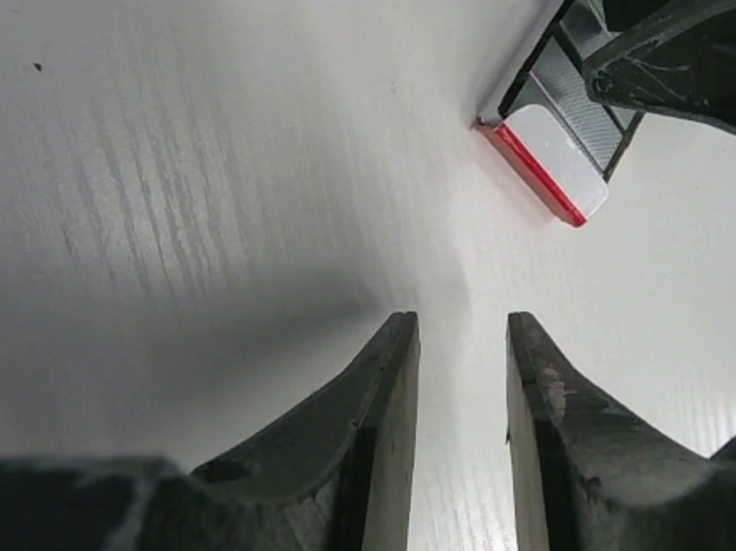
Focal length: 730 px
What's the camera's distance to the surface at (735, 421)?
24.8 cm, roughly.

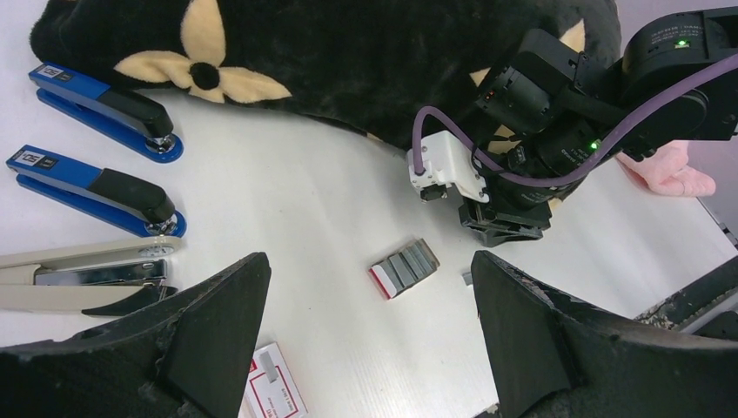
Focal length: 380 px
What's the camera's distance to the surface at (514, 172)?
34.5 cm, roughly.

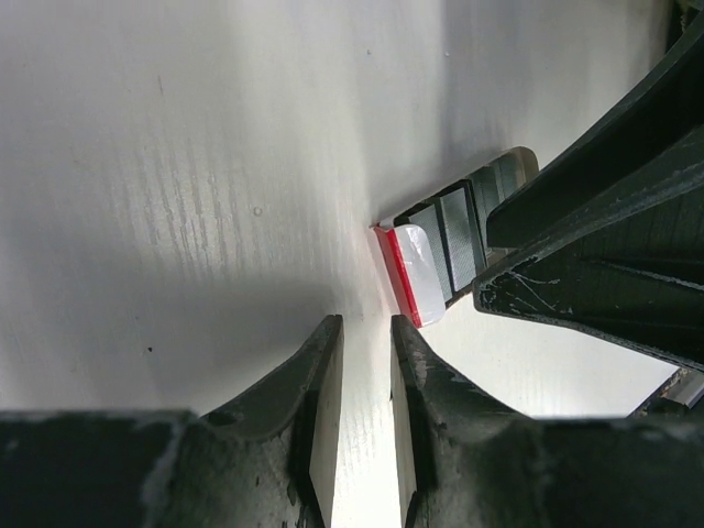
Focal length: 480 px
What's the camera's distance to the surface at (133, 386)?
11.9 cm, roughly.

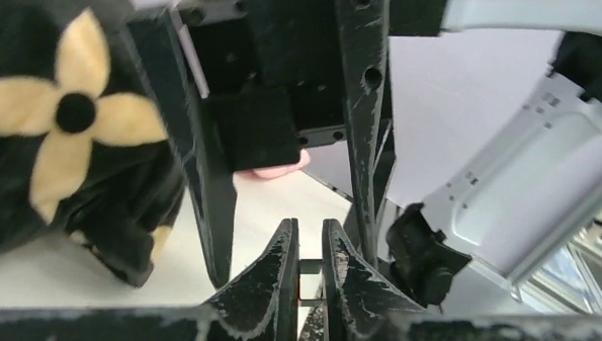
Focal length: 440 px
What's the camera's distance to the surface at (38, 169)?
33.6 cm, roughly.

